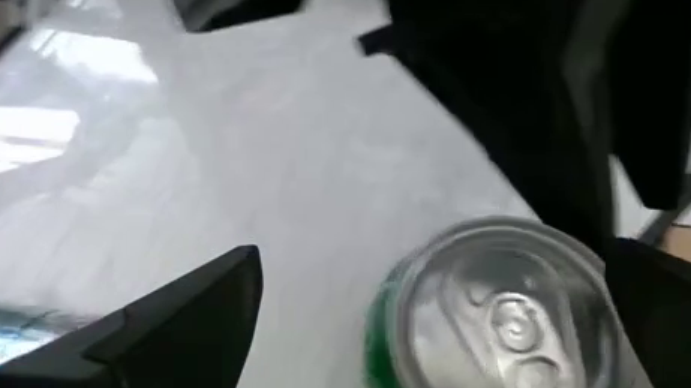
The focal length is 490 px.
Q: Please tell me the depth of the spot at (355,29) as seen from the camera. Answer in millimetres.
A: 353 millimetres
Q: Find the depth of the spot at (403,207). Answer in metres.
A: 0.263 metres
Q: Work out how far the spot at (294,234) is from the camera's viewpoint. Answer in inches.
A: 10.2 inches
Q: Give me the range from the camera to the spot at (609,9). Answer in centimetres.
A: 8.3 centimetres
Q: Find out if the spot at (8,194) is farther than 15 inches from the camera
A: no
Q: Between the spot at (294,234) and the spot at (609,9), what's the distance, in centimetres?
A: 19.8 centimetres
